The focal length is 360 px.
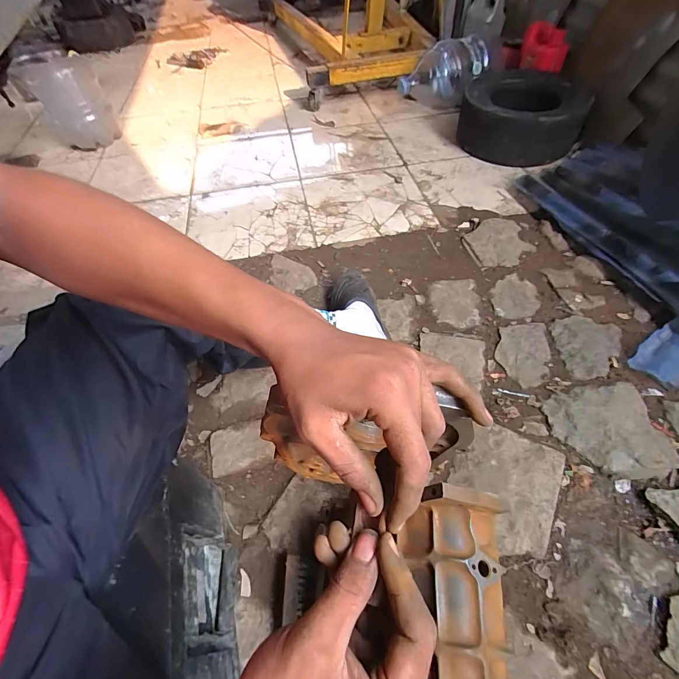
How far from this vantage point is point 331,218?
118.1 cm

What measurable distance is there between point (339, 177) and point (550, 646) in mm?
1378

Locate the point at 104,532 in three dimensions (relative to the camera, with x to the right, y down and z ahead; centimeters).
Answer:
(-25.1, 20.6, 38.0)

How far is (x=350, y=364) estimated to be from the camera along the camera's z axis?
8.34 inches

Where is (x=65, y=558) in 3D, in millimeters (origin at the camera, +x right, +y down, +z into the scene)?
(-255, 204, 331)

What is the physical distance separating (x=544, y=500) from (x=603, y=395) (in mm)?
260

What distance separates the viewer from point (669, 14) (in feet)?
3.13

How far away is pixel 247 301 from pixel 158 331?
315 mm

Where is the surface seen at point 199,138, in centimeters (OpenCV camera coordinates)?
(-61.6, -88.6, 157.2)

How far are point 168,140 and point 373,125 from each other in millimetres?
931

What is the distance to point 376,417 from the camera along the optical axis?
0.662ft

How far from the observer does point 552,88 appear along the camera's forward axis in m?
1.22

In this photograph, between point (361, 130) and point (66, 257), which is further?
point (361, 130)

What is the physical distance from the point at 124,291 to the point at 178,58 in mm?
2731

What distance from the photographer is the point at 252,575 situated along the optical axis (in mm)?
599

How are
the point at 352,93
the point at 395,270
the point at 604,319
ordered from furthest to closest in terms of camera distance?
1. the point at 352,93
2. the point at 395,270
3. the point at 604,319

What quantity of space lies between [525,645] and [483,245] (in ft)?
2.89

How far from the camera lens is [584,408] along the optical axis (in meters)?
0.70

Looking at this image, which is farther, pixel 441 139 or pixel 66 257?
pixel 441 139

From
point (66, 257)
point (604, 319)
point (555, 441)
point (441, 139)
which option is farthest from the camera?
point (441, 139)

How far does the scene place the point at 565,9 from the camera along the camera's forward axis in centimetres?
131.7

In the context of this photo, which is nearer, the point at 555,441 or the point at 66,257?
the point at 66,257

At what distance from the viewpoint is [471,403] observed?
0.796ft
